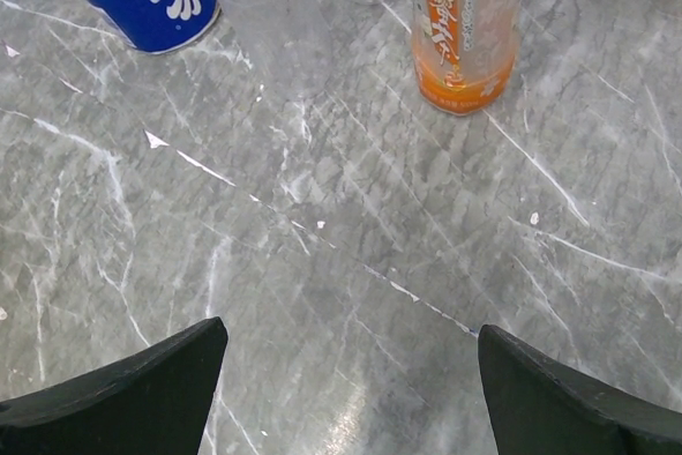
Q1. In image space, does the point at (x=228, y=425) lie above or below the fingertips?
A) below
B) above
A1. A

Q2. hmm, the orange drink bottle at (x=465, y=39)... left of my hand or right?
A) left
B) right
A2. B

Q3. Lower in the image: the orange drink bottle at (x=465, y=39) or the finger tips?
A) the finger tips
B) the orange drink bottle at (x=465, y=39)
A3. A

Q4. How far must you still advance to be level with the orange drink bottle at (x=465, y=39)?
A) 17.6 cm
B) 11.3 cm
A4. A

